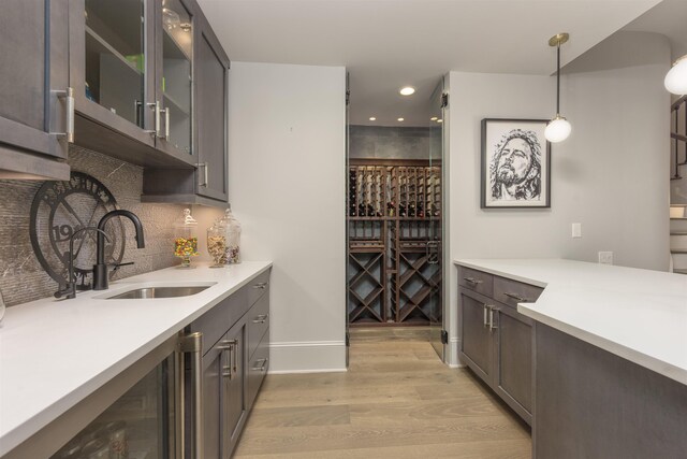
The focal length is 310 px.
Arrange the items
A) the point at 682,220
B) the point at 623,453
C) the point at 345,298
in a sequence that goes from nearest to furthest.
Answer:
1. the point at 623,453
2. the point at 345,298
3. the point at 682,220

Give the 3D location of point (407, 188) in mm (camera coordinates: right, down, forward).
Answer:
(755, -482, 3637)

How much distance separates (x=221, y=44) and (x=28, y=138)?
5.82ft

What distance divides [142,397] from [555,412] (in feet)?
3.83

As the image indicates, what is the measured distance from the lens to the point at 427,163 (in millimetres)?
3791

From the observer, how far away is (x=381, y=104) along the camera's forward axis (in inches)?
126

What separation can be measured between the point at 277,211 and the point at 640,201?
293 centimetres

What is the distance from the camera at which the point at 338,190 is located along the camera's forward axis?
244 centimetres

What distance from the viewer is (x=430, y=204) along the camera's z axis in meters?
3.44

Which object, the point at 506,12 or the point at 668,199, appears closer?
the point at 506,12

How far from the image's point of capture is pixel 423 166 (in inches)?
148

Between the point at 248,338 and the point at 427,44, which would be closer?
the point at 248,338

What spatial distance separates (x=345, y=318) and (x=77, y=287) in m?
1.70

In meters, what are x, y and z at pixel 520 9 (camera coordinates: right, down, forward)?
(1.01, -1.25, 1.75)

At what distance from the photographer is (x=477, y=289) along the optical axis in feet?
7.11

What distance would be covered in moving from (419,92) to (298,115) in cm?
125

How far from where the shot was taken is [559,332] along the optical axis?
92cm

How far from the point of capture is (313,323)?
7.97 feet

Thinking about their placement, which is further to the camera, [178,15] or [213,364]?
[178,15]

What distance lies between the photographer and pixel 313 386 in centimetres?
217

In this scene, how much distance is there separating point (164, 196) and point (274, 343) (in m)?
1.34

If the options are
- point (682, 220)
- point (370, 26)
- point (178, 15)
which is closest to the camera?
point (178, 15)

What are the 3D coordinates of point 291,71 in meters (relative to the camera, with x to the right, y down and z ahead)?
(-0.41, -1.24, 2.41)
